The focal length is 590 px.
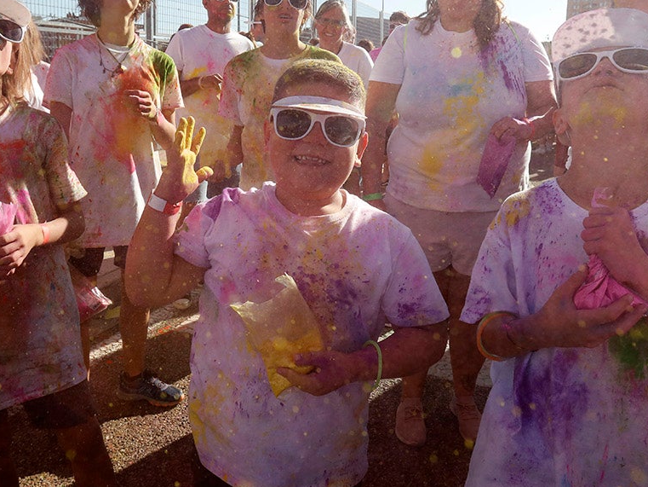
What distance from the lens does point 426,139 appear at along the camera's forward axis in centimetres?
285

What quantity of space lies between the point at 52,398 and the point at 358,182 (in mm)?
3484

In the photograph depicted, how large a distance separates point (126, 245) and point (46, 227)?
115 cm

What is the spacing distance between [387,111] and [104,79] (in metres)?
1.53

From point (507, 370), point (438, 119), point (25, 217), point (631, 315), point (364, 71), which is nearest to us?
point (631, 315)

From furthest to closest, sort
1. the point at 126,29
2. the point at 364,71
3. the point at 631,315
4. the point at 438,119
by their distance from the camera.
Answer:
the point at 364,71
the point at 126,29
the point at 438,119
the point at 631,315

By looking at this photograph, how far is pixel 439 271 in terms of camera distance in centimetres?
301

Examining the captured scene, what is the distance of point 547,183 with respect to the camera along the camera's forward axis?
163cm

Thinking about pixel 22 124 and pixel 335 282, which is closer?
pixel 335 282

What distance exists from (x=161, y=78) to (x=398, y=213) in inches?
62.2

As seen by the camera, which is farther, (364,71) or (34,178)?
(364,71)

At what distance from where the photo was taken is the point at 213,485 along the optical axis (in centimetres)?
174

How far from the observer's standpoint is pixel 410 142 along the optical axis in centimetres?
292

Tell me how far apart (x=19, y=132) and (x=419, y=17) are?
1.93m

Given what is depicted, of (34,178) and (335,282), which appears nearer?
(335,282)

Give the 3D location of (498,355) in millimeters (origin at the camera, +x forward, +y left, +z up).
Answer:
(1528, -452, -285)

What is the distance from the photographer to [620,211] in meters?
1.31

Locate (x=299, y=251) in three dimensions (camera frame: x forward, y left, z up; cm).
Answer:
(168, 7, -2)

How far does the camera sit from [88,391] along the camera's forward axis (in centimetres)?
236

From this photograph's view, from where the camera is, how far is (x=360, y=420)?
1.76m

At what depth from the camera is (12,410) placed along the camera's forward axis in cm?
351

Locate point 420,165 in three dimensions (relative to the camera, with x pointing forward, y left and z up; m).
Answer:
(2.89, -0.48, 0.39)

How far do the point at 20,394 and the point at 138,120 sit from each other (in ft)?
5.31
